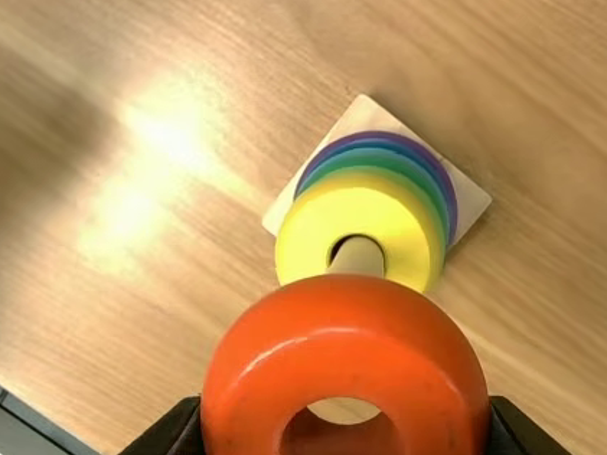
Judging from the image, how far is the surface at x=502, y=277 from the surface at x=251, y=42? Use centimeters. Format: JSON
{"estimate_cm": 18.1}

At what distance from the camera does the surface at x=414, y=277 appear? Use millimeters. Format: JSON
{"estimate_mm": 174}

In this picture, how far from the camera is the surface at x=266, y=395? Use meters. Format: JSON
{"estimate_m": 0.076}

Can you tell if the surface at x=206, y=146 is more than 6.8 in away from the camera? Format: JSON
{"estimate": true}

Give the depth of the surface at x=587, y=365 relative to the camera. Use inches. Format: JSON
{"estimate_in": 11.5}

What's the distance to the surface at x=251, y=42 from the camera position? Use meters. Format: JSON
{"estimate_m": 0.293}

